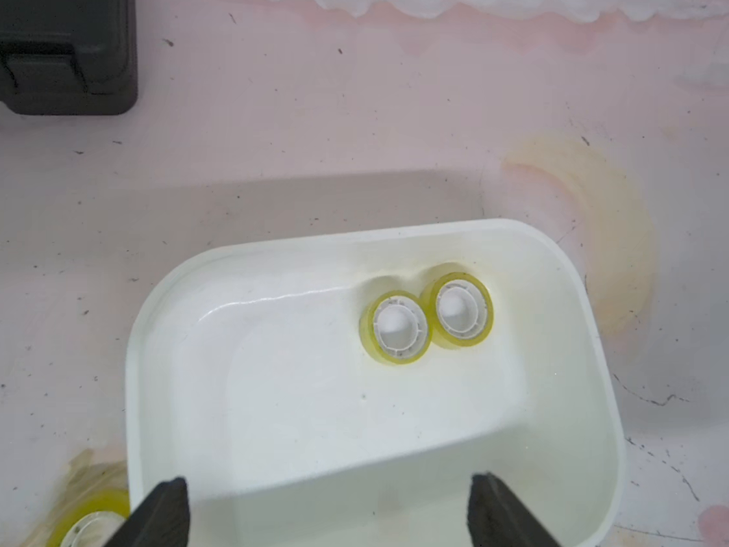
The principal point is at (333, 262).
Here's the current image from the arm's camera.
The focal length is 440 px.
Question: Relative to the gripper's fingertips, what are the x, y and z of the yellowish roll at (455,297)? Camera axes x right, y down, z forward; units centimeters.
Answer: 8.5, -2.4, 20.1

